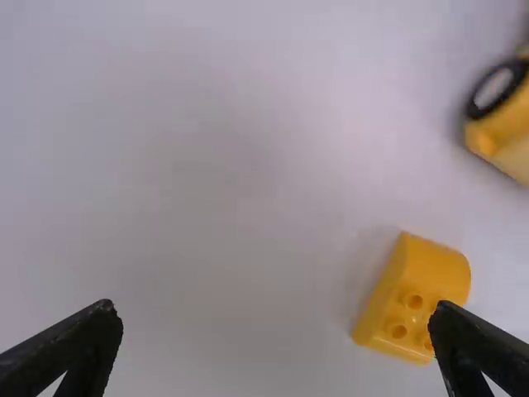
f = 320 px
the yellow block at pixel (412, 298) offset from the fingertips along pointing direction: 3.9 cm
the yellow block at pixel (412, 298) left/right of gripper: Right
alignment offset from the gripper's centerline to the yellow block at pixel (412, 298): 6.2 cm right and 2.8 cm down
